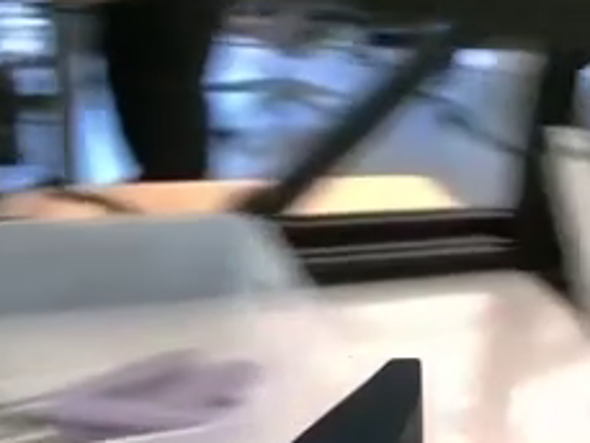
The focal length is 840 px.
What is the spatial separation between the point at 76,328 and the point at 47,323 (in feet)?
0.04

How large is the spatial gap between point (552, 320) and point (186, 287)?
0.27 meters

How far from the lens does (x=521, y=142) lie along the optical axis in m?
0.61

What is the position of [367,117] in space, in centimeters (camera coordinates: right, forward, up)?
(4.8, 53.6, 6.7)

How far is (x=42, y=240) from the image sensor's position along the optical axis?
1.331 feet

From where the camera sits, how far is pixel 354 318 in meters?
0.54

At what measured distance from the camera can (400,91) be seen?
0.53 meters

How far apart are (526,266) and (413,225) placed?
0.311 feet

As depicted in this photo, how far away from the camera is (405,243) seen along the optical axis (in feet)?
2.01

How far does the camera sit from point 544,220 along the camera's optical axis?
2.008 feet

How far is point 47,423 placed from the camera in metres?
0.35

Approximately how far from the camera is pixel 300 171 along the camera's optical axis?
548 millimetres

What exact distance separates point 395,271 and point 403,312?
53 millimetres

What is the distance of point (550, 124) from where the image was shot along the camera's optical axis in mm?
595

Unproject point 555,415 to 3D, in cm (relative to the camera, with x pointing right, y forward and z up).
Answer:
(14.6, 44.8, -10.9)

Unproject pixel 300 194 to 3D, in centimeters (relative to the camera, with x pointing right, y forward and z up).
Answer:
(0.6, 55.2, 1.7)
